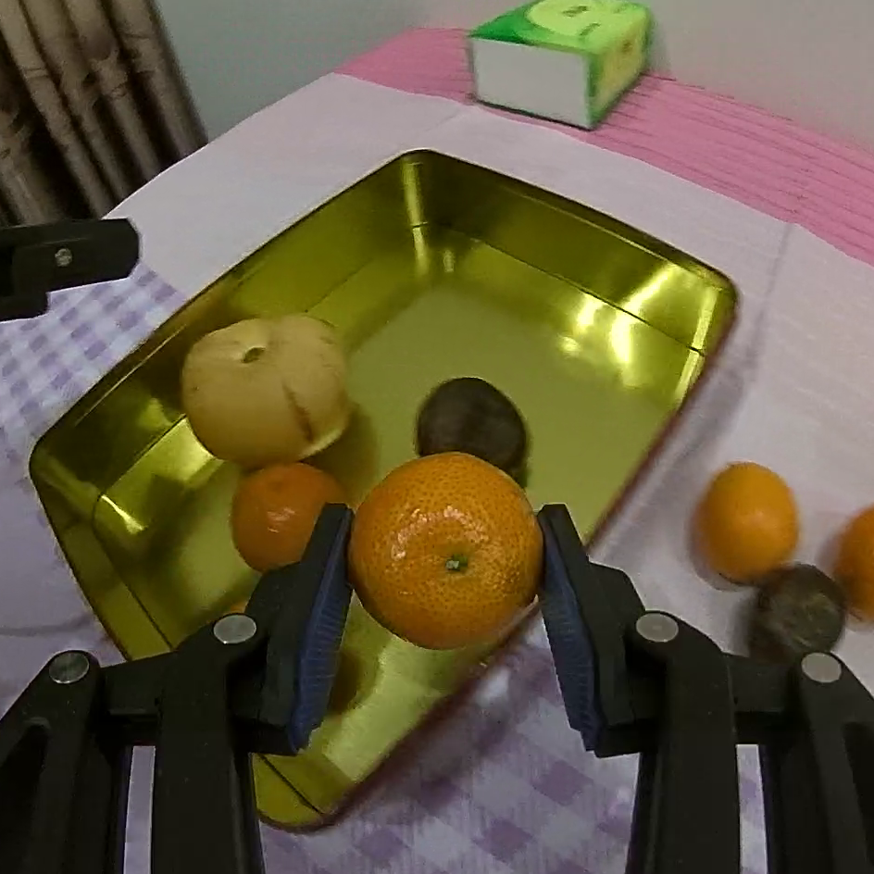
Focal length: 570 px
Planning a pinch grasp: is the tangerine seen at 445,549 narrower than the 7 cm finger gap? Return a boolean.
true

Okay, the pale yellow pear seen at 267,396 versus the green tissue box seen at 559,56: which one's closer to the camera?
pale yellow pear

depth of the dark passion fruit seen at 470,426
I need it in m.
0.19

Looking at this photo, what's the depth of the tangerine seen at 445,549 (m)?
0.10

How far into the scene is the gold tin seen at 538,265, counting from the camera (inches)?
11

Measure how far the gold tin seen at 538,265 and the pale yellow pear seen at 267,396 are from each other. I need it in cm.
15

